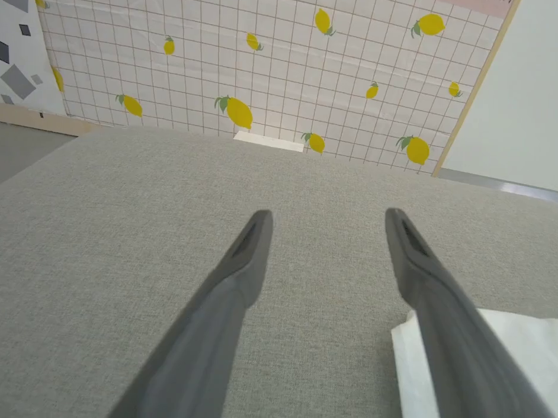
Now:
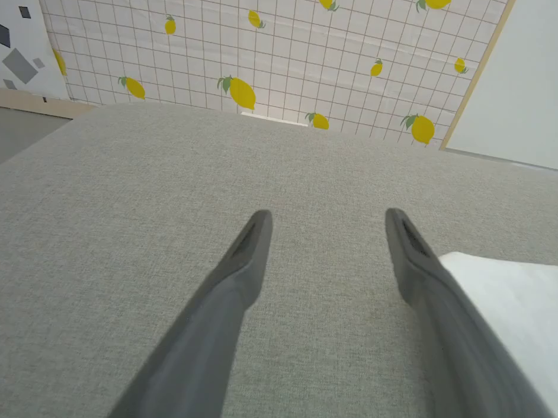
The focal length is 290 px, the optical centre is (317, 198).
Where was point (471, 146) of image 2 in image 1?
[466, 166]
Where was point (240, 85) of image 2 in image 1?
[237, 105]
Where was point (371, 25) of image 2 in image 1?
[366, 49]
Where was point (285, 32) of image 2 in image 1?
[282, 54]
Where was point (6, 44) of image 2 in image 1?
[5, 60]
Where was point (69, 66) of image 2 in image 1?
[67, 83]
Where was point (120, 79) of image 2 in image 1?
[118, 97]
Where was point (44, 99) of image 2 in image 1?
[41, 115]
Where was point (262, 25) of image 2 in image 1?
[260, 47]
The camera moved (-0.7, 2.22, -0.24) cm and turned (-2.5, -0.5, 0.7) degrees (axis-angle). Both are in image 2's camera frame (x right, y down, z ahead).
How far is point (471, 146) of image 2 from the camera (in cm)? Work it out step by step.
Match in image 1: (466, 166)
Lens distortion: small
With the camera's turn undone = (466, 166) rotated by (2.5, 0.5, -0.7) degrees = (470, 151)
Parallax in y = 151 − 146 = 5 px, too small to triangulate
Estimated depth ≈ 118.1 cm
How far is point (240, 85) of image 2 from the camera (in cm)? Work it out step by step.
Match in image 1: (237, 105)
Lens distortion: small
With the camera's turn undone = (237, 105) rotated by (2.5, 0.5, -0.7) degrees = (237, 92)
Parallax in y = 92 − 85 = 7 px, too small to triangulate
Estimated depth ≈ 90.4 cm
